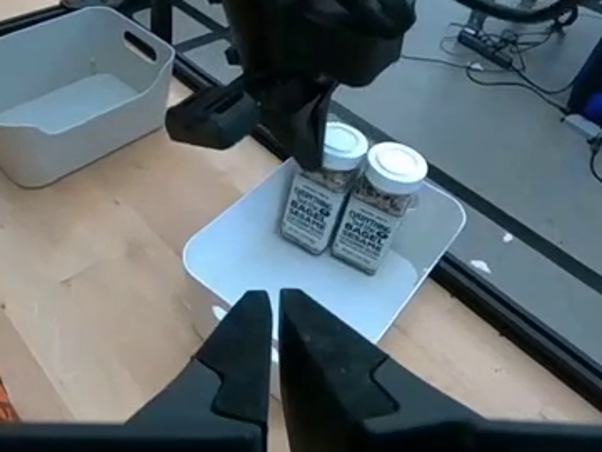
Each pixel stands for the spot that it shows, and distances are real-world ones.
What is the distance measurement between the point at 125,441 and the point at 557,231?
1981 mm

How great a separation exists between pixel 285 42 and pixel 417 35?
2484 millimetres

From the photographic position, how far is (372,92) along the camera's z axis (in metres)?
2.23

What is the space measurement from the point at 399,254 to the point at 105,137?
0.29 meters

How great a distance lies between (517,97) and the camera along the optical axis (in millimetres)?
2357

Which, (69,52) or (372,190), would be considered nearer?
(372,190)

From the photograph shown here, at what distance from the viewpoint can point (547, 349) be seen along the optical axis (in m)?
0.45

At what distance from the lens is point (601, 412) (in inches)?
17.03

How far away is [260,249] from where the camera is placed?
1.542ft

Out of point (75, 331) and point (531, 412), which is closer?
point (75, 331)

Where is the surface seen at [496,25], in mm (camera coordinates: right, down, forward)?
(914, -957, 2718)

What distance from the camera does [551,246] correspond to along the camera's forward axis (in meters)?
1.79

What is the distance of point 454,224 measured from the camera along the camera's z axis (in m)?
0.43

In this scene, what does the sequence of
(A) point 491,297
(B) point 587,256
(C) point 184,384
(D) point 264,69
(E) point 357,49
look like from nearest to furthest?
1. (C) point 184,384
2. (E) point 357,49
3. (D) point 264,69
4. (A) point 491,297
5. (B) point 587,256

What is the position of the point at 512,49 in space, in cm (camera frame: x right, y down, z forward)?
(94.0, -80.1, 258.7)

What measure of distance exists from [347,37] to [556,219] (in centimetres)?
177.3

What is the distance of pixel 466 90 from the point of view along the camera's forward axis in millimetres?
2336

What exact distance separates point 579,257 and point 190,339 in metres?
1.65

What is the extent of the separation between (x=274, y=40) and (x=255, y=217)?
0.17m

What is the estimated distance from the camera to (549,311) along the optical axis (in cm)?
160.7

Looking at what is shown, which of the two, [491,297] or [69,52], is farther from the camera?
[69,52]

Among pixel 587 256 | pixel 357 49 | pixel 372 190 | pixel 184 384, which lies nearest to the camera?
pixel 184 384

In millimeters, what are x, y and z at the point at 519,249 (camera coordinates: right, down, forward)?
(653, 70, 1759)
